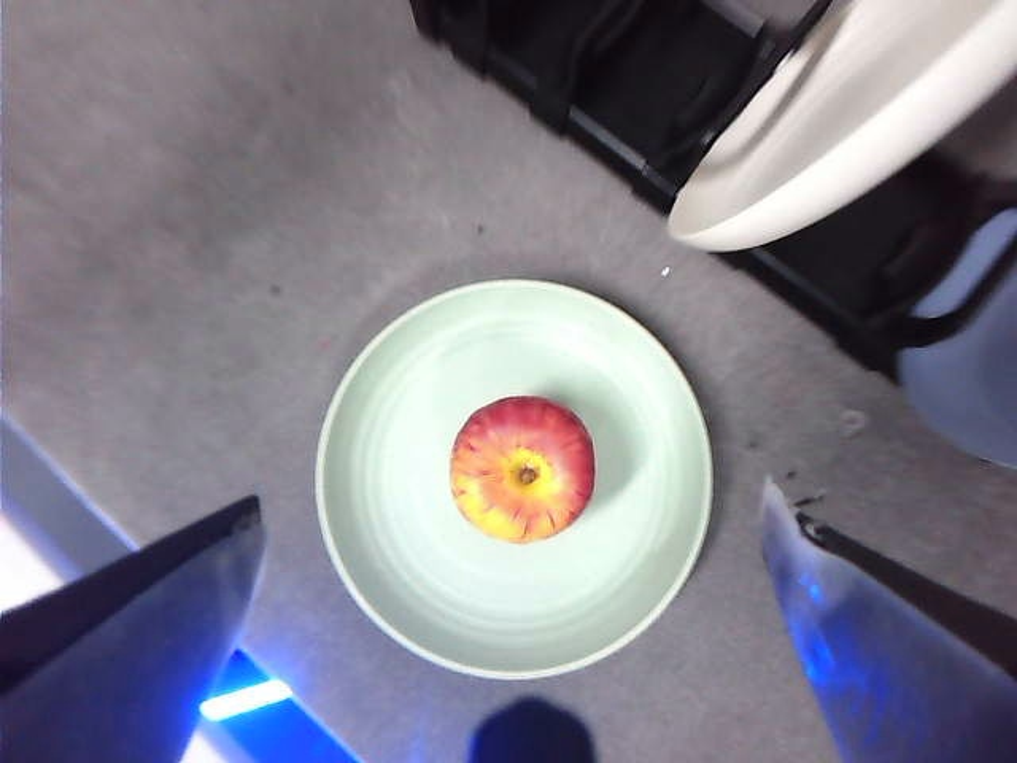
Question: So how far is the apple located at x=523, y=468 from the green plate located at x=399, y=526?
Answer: Roughly 9.3 cm in a straight line.

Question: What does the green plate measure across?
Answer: It's about 20.2 cm across.

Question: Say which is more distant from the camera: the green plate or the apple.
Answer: Looks like the green plate.

